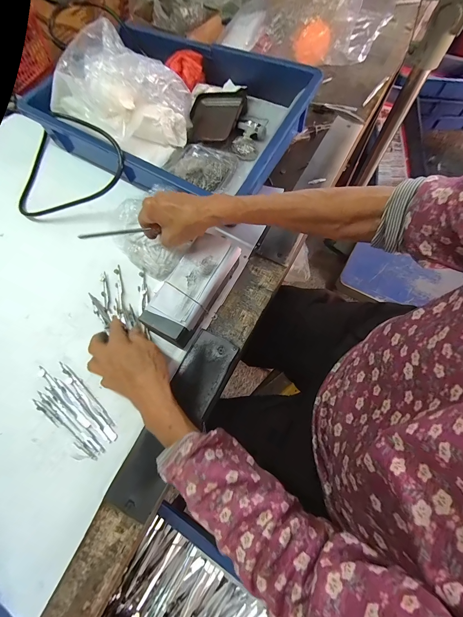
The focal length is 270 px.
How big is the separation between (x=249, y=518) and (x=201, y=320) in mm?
223

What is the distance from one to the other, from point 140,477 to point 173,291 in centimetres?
21.6

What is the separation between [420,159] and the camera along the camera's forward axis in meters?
1.339

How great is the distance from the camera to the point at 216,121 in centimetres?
49.5

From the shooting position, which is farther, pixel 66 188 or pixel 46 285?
pixel 66 188

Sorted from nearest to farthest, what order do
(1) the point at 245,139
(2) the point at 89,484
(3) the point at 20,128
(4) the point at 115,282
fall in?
1. (2) the point at 89,484
2. (4) the point at 115,282
3. (1) the point at 245,139
4. (3) the point at 20,128

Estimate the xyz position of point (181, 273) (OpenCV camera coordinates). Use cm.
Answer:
(-6.6, -4.6, 34.9)

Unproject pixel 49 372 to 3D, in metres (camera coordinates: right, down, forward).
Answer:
(-0.239, 0.084, 0.351)

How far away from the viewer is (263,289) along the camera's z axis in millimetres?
387

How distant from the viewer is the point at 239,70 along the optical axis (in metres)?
0.485

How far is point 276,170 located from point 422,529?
0.496 m

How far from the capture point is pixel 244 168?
0.463 m

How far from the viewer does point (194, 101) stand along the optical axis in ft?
1.669

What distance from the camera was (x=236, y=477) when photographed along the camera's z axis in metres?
0.234

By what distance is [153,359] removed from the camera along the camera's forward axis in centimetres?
27.6

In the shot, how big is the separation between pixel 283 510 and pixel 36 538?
0.266 meters

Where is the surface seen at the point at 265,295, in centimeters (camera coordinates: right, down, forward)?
(4.9, -1.8, 38.3)

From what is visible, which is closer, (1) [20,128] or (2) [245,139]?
(2) [245,139]

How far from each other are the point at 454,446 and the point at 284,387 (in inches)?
14.06

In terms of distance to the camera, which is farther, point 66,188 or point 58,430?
point 66,188

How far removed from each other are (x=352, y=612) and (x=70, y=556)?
0.912ft

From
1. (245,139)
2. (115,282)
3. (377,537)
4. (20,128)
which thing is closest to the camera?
(377,537)

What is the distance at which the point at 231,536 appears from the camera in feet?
0.722
